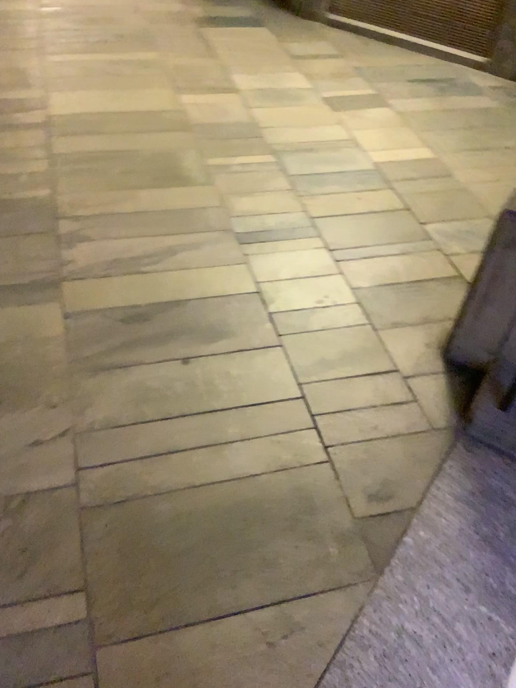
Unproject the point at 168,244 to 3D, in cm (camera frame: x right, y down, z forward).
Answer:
(-31, -34, 215)

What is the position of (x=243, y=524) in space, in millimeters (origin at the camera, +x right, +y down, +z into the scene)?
(-32, 408, 1410)

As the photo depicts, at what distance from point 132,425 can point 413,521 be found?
2.36 feet

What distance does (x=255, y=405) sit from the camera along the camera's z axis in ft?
5.46

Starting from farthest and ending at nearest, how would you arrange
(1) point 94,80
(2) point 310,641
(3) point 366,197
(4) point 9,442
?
1. (1) point 94,80
2. (3) point 366,197
3. (4) point 9,442
4. (2) point 310,641

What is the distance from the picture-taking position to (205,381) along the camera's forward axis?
171 cm

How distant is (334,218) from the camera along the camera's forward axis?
2364 mm

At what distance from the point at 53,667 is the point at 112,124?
226 cm

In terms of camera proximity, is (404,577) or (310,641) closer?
(310,641)

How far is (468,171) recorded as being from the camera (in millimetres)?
2703

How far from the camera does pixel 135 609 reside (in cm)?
125

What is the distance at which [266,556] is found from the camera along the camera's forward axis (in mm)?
1357

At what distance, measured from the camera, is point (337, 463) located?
155 centimetres

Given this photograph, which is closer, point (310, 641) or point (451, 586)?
point (310, 641)

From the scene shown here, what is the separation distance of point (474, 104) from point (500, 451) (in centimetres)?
229

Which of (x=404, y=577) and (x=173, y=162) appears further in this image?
(x=173, y=162)

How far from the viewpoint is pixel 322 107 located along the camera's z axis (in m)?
3.08

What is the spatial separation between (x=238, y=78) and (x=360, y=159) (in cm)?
97

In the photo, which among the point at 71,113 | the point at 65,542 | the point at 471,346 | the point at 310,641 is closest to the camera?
the point at 310,641

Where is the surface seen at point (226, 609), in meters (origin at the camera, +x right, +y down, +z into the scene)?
(-0.06, 0.54, 1.27)

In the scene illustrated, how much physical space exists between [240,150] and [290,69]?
3.32ft

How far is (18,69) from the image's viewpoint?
10.2 feet

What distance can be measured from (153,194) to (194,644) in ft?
5.43
